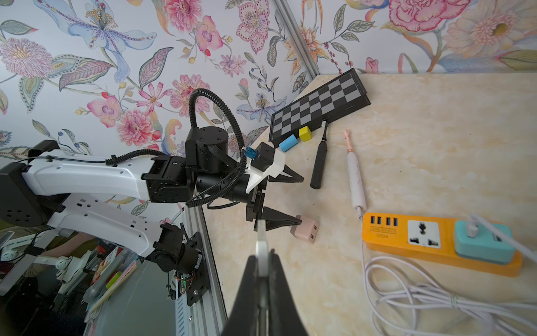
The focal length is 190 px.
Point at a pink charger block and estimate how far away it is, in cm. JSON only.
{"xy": [304, 231], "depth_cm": 37.6}
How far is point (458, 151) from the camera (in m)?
0.32
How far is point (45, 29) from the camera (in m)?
0.50
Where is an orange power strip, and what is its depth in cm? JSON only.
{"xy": [386, 229], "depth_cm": 29.1}
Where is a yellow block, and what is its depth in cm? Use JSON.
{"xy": [304, 133], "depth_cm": 56.2}
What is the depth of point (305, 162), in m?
0.53
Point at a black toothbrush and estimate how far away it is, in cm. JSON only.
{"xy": [323, 147], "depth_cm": 49.4}
